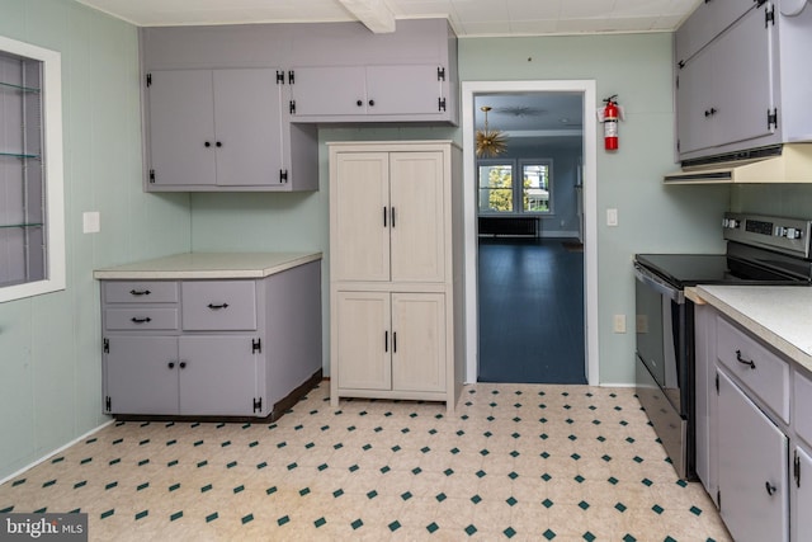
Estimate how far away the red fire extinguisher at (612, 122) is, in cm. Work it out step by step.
Endpoints: (611, 95), (611, 150)
Real size: about 33.9 cm
Size in the image = 150 - 95 = 55 px
Focal length: about 580 px
Distance = focal length * real size / size in the image = 580 * 33.9 / 55 = 357.5 cm
